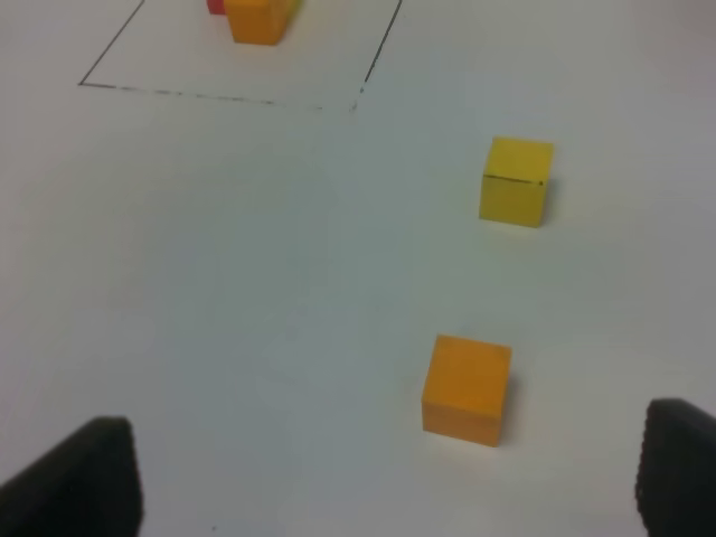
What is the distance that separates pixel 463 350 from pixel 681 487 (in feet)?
0.83

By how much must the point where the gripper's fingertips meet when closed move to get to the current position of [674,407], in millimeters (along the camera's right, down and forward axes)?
(48, -7, -9)

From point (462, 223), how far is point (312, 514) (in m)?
0.22

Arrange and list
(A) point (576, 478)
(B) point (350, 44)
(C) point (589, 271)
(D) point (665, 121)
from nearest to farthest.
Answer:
(A) point (576, 478)
(C) point (589, 271)
(D) point (665, 121)
(B) point (350, 44)

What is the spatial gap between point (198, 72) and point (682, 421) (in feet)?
1.84

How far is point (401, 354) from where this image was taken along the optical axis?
406mm

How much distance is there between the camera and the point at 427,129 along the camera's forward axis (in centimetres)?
53.2

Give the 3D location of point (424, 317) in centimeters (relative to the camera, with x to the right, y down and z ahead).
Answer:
(4.0, 3.0, 42.2)

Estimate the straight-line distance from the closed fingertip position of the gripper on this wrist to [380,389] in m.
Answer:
0.28

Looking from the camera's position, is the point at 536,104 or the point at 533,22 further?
the point at 533,22

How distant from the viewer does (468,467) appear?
0.36 m

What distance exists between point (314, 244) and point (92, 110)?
0.808ft

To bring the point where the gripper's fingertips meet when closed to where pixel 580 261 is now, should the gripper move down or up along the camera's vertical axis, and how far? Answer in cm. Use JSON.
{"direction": "up", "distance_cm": 3.5}

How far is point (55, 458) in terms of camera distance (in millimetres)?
100

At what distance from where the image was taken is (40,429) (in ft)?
1.28

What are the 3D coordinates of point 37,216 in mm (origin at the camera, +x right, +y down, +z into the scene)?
(-232, -38, 495)

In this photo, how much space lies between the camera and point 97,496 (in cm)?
10.3

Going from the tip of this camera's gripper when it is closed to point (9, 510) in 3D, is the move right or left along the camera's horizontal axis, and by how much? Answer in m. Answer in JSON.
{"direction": "left", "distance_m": 0.047}

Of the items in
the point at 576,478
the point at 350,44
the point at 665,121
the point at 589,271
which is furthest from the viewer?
the point at 350,44

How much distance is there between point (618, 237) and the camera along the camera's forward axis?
0.45m

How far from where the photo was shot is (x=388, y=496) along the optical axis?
0.35 m

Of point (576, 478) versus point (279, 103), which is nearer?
point (576, 478)

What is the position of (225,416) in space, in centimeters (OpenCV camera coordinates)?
(-7.6, 8.3, 38.7)

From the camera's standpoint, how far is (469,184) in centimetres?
49.2

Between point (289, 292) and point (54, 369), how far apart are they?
0.15 metres

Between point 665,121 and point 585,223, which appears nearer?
point 585,223

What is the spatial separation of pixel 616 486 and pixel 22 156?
18.88 inches
